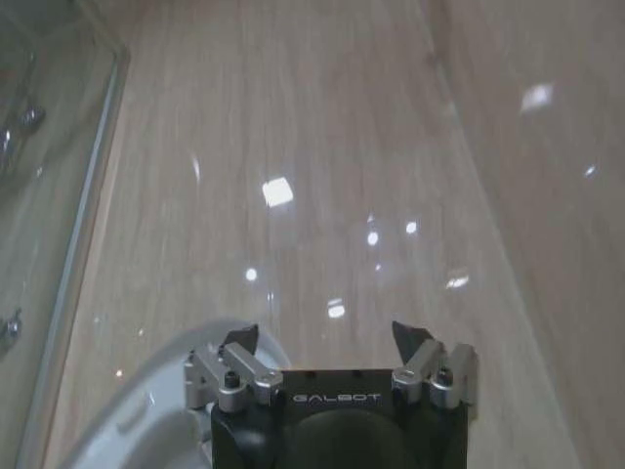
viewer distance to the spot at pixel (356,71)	0.817 meters
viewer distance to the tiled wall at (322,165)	0.738 meters
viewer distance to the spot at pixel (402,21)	0.841 meters
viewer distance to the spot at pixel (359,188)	0.690 meters
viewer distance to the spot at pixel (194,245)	0.760 meters
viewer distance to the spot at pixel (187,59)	1.101 meters
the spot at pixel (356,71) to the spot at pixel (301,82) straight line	0.152 meters
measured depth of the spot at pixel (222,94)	0.948 meters
